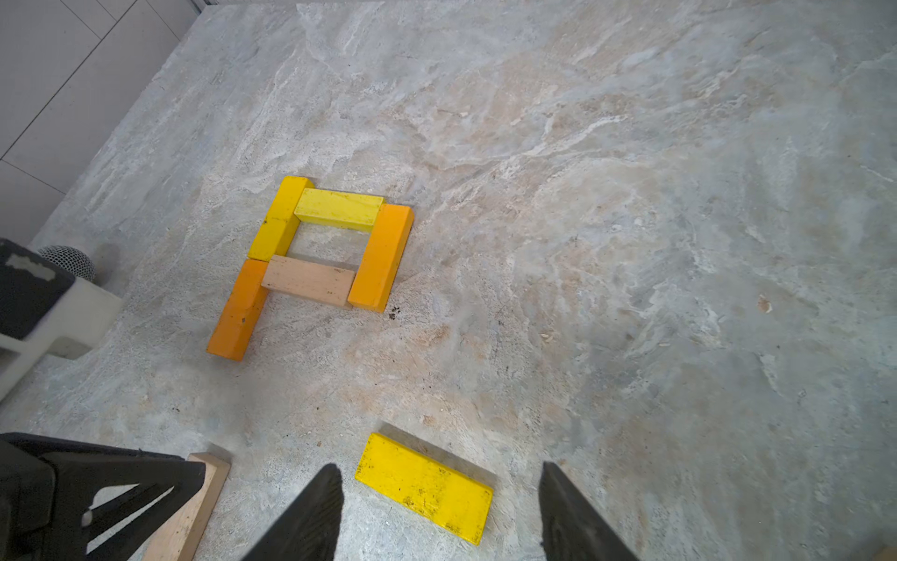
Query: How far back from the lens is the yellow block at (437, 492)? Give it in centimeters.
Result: 21
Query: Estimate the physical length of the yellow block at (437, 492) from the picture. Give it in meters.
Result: 0.09
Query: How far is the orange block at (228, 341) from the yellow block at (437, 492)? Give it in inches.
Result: 9
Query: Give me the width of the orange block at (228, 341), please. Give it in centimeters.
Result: 3
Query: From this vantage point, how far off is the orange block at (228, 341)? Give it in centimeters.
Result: 28
